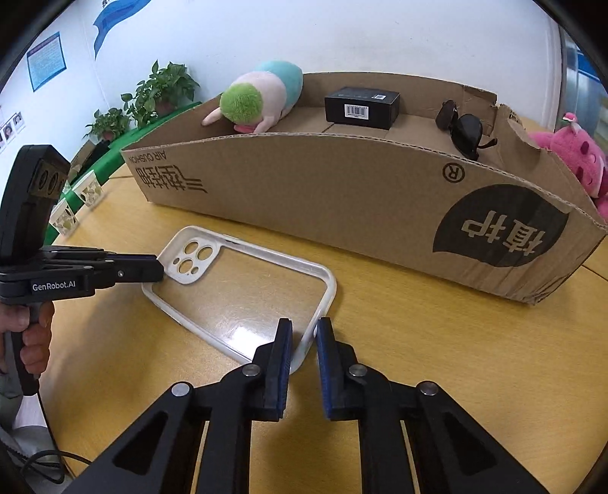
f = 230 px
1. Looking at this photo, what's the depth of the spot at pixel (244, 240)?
0.183 metres.
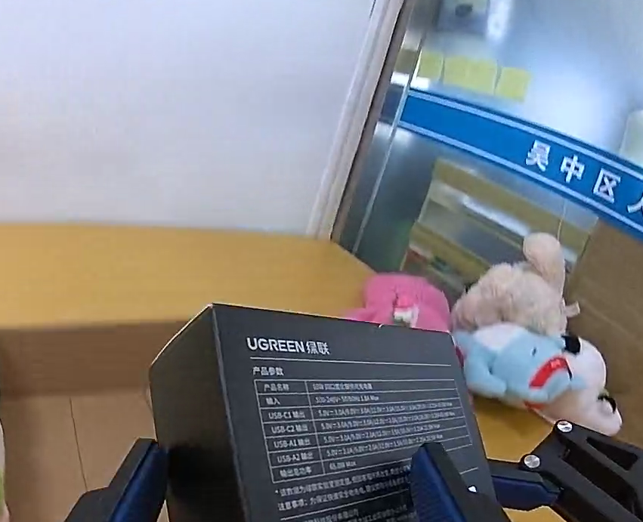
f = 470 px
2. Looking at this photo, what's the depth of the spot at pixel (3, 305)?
0.512 metres.
